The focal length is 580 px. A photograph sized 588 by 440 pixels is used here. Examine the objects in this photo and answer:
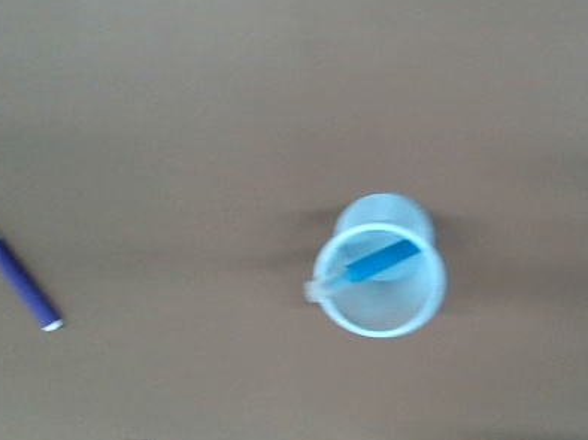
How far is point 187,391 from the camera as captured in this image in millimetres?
588

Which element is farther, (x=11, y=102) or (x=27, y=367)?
(x=27, y=367)

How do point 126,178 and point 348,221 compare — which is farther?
point 126,178

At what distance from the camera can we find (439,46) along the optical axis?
17.51 inches

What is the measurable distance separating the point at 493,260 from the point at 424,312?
106 millimetres

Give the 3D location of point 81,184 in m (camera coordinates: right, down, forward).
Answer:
(-0.186, -0.031, 0.539)

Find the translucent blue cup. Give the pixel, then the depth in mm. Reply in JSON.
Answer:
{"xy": [381, 288], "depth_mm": 498}

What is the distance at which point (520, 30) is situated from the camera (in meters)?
0.429

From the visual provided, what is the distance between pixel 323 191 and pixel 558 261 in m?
0.213

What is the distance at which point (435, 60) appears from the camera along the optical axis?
0.448m

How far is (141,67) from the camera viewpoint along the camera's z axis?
1.630 feet

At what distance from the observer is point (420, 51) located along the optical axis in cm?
44.9

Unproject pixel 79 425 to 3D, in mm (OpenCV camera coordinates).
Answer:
(-224, 218, 627)

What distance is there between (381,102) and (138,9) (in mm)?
206

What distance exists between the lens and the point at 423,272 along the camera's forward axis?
487mm

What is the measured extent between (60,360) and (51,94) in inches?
10.37

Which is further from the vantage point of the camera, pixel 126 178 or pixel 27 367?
pixel 27 367

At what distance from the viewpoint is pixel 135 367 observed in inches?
23.26
